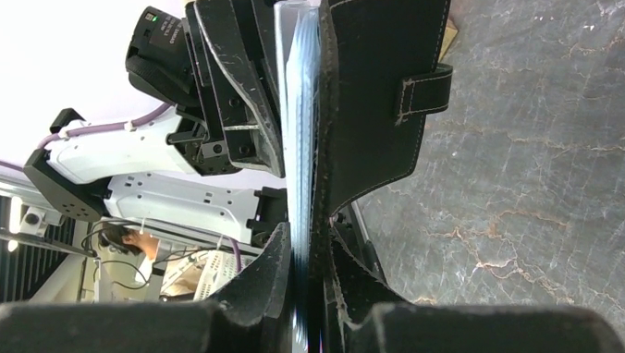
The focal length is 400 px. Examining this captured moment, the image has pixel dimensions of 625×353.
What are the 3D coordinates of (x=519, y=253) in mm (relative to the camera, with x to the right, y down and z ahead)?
(139, 52, 266)

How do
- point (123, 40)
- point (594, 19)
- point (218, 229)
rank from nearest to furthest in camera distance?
1. point (594, 19)
2. point (218, 229)
3. point (123, 40)

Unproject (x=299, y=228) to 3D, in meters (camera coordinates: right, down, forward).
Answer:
(-0.003, 0.013, 0.101)

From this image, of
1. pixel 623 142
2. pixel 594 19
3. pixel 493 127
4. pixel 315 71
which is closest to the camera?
pixel 315 71

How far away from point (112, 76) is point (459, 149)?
65.4 centimetres

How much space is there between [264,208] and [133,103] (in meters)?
0.419

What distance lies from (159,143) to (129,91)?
0.443 meters

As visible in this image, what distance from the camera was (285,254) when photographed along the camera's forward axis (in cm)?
10.9

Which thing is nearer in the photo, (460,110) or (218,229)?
(460,110)

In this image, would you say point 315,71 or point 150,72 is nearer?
point 315,71

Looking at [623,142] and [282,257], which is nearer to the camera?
[282,257]

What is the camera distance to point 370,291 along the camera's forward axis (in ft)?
0.273

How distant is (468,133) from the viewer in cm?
37.1

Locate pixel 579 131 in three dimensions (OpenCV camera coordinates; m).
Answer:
(0.166, -0.028, 0.248)

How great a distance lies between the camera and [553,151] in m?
0.263

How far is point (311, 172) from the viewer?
93 mm

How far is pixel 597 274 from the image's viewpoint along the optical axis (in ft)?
0.681

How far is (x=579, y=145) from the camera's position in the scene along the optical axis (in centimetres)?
24.5

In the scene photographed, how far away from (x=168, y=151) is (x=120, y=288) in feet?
2.165

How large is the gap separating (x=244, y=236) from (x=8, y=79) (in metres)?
0.575

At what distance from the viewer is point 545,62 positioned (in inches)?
11.66

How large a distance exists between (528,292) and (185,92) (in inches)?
11.50

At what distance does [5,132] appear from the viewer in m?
0.786
